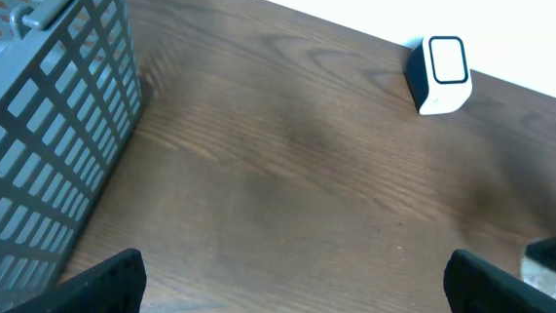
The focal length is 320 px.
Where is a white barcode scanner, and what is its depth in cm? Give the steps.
Position in the image: (438, 76)
Opposite edges: (428, 36), (446, 112)
Size in pixels = √((446 − 428)² + (112 − 36)²) = 78 px
True size ≈ 13.6 cm
Distance = focal length × true size ÷ size in pixels = 320 × 13.6 ÷ 78 = 55.8 cm
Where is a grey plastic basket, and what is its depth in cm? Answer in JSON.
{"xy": [59, 87], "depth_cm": 23.9}
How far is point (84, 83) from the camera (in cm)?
27.0
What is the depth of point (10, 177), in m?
0.22
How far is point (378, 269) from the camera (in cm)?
44.6
